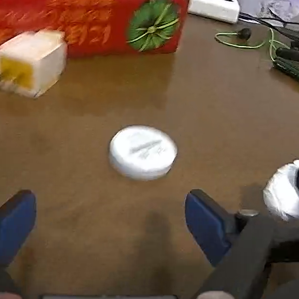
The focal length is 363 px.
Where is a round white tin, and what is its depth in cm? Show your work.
Pixel: (143, 153)
Endpoints: (111, 140), (172, 164)
Apparent span = √((172 − 111)² + (164 − 140)²) = 66 px
Physical span ≈ 4.0 cm
Distance from the camera = focal length × physical span / apparent span = 363 × 4.0 / 66 = 22.0 cm
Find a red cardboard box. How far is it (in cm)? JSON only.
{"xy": [13, 26], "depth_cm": 29.0}
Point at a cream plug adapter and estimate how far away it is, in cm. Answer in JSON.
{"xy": [29, 63], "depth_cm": 25.6}
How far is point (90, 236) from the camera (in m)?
0.174
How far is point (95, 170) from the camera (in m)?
0.215
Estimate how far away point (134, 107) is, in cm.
28.0
